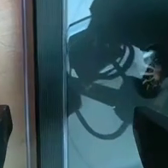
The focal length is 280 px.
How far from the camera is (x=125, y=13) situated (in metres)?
0.132

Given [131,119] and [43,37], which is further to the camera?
[131,119]

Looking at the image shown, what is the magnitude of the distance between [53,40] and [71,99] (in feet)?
0.090

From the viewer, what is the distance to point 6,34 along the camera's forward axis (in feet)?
0.330

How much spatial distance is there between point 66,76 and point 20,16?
3.2cm

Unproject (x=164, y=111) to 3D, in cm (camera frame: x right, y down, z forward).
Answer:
(4.4, 1.5, 16.2)

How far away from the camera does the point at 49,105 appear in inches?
4.55

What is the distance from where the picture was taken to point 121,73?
13.7 cm

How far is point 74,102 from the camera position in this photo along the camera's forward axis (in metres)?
0.124

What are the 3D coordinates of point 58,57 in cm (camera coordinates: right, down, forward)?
(-1.1, -1.1, 11.4)

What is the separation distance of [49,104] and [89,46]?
31mm

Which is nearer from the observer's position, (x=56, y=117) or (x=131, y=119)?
(x=56, y=117)

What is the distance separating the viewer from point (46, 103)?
0.114m

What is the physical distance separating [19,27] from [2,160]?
1.94 inches

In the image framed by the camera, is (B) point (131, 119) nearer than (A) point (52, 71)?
No

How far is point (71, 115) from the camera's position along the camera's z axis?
0.405 feet

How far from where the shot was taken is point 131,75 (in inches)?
5.56

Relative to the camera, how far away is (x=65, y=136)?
124 millimetres

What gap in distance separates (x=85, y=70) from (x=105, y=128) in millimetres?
32

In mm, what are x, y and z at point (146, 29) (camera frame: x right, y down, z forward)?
(30, -27, 142)
